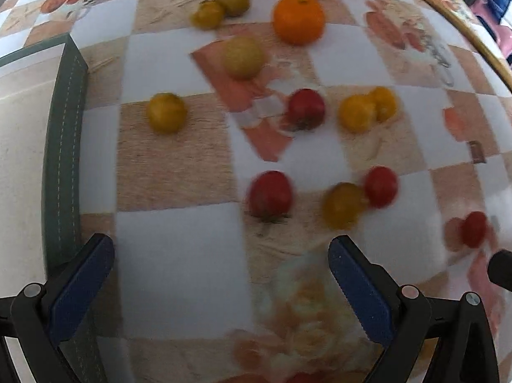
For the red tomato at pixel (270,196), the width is 2.1 cm.
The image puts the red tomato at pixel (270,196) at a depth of 11.0 cm.
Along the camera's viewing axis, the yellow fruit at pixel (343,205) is 10.8 cm out.
